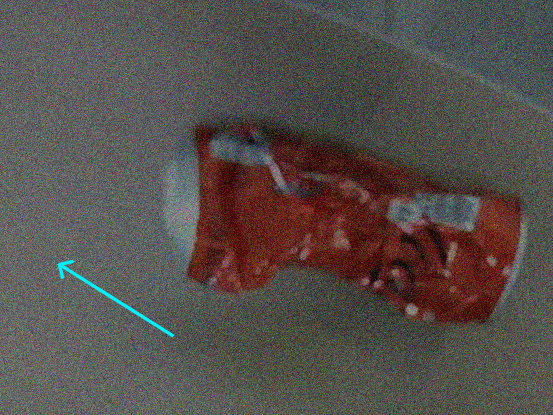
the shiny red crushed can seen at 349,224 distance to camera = 7.8 inches
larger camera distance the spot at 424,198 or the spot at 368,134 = the spot at 368,134
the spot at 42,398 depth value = 9.7 inches
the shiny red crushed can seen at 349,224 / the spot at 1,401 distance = 7.0 inches
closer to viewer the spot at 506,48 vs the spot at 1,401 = the spot at 1,401
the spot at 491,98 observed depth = 9.3 inches
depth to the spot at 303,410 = 9.7 inches
